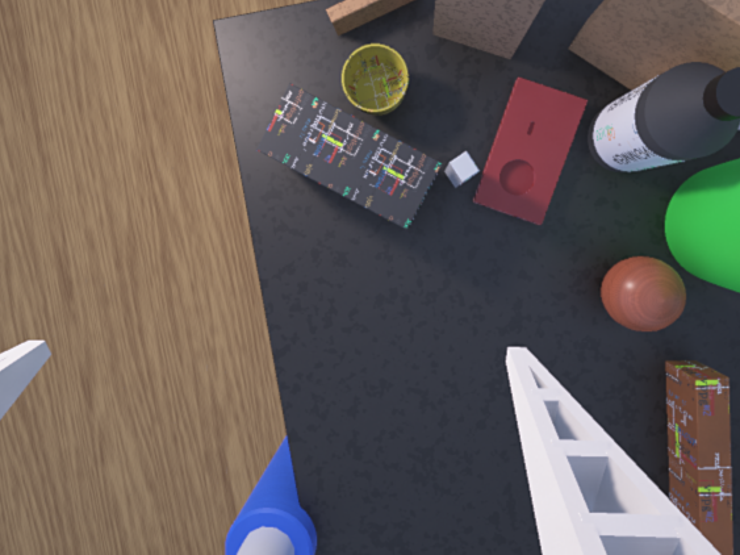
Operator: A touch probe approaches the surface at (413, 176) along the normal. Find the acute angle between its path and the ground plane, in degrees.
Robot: 90°
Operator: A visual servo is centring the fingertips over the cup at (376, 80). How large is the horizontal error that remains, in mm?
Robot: 152 millimetres
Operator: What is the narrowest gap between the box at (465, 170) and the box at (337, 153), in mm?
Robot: 6 millimetres
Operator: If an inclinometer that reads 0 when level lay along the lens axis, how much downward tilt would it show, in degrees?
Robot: 80°
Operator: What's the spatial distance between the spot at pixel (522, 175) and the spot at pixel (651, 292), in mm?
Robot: 151 millimetres
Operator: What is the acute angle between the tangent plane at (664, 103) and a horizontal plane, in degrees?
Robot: 56°
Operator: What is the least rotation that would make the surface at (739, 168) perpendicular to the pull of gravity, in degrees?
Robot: 87°
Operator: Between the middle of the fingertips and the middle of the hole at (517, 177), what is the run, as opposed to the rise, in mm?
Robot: 143 millimetres
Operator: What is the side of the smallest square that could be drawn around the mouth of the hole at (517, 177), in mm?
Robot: 34 millimetres
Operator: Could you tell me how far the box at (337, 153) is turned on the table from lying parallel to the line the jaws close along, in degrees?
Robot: 28°
